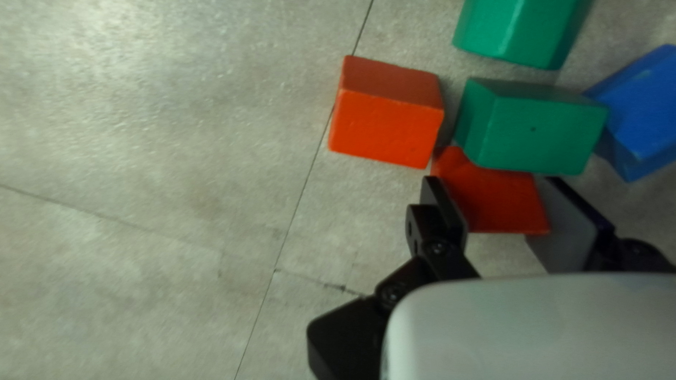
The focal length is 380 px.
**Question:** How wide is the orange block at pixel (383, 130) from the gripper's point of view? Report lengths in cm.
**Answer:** I'd put it at 3.9 cm.

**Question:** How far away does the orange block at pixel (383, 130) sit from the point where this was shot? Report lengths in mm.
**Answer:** Roughly 140 mm from the viewpoint.

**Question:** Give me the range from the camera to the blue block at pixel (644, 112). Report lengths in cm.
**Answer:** Depth: 13.4 cm.

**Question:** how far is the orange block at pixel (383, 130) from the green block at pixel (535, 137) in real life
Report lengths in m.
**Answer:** Roughly 0.053 m.

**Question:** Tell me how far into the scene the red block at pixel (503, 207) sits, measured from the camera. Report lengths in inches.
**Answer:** 5.9 in.

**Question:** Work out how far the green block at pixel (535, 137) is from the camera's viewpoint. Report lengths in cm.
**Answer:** The green block at pixel (535, 137) sits about 13.3 cm away.

